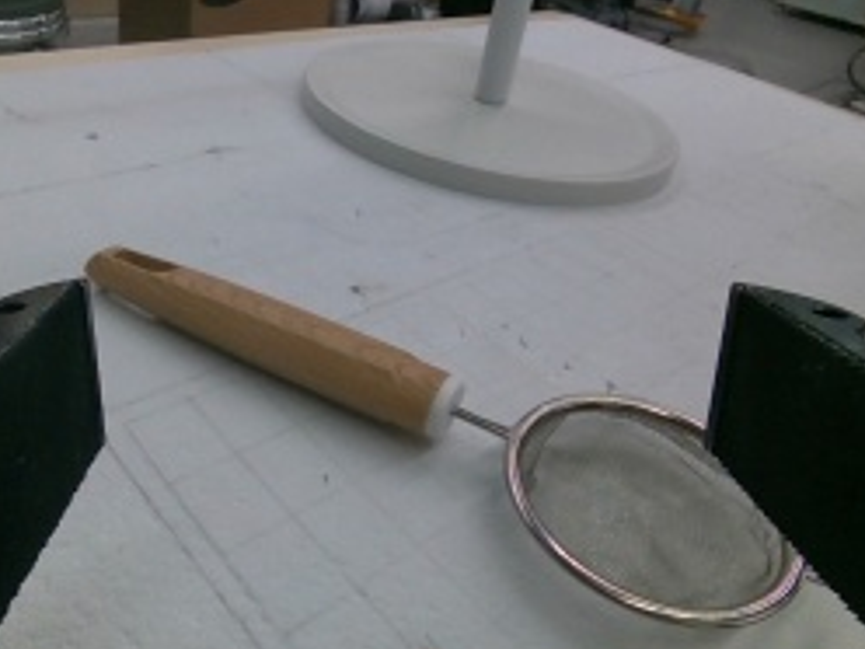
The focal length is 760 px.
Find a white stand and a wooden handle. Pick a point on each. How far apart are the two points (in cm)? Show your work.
White stand: pixel (545, 137), depth ≈ 38.6 cm
Wooden handle: pixel (298, 347), depth ≈ 21.0 cm
Difference across the image ≈ 15.1 cm
Depth difference = 38.6 - 21.0 = 17.6 cm
Total distance = √(difference across the image² + depth difference²) = √(15.1² + 17.6²) = 23.2 cm
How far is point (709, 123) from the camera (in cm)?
49.1
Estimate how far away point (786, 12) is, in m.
3.739
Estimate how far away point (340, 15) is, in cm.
227.9
